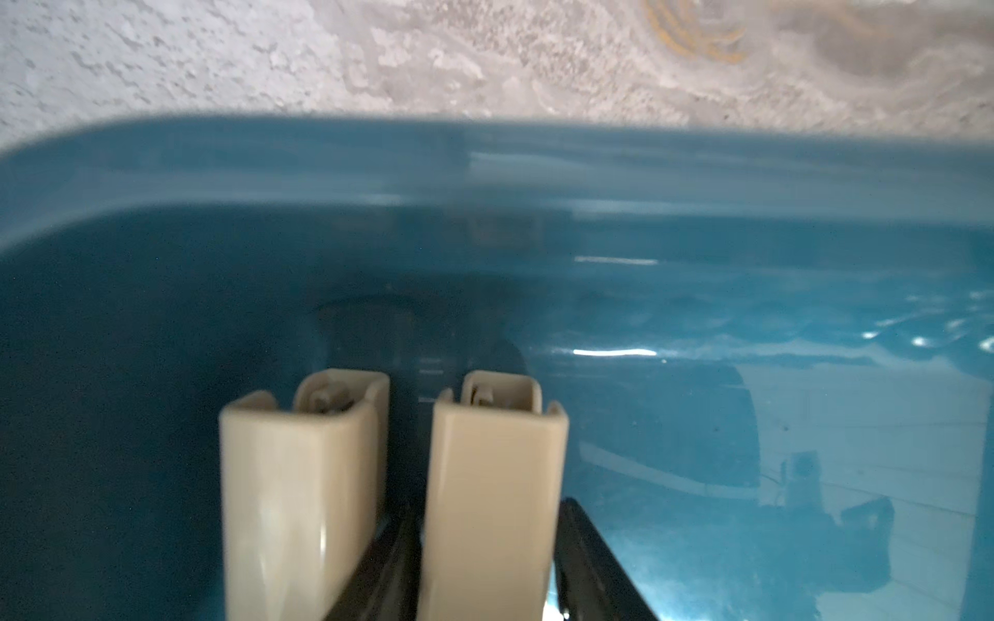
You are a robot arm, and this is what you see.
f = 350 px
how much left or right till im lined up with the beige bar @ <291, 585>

1.6 inches to the left

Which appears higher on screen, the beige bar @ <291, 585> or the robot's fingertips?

the robot's fingertips

